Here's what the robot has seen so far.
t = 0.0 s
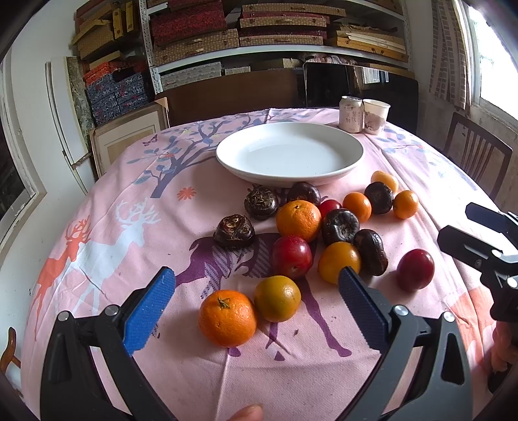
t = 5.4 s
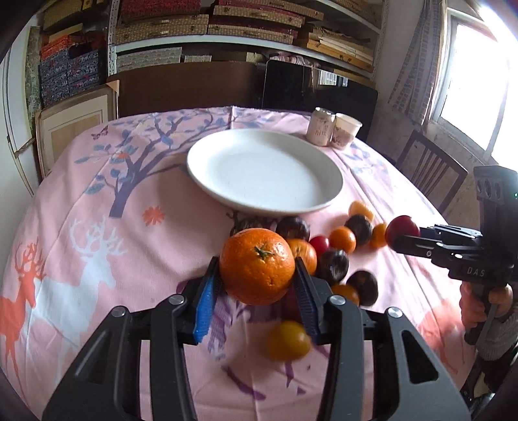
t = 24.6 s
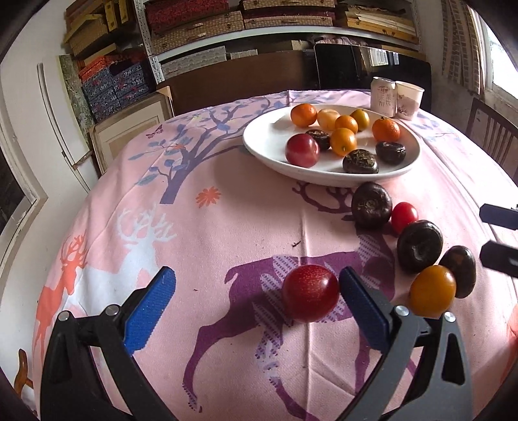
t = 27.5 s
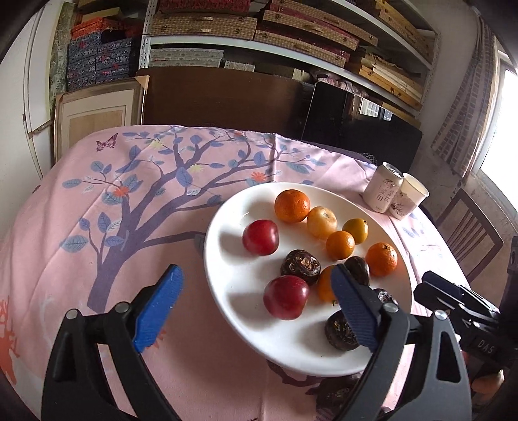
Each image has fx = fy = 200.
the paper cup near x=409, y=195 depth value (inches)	12.3
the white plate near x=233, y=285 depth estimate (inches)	7.1
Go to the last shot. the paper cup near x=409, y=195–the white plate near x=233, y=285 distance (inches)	14.5
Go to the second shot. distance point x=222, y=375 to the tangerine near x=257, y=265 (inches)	4.7
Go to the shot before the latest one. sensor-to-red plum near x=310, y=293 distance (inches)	4.0
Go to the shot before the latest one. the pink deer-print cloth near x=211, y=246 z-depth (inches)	7.2
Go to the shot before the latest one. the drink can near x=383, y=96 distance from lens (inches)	12.3
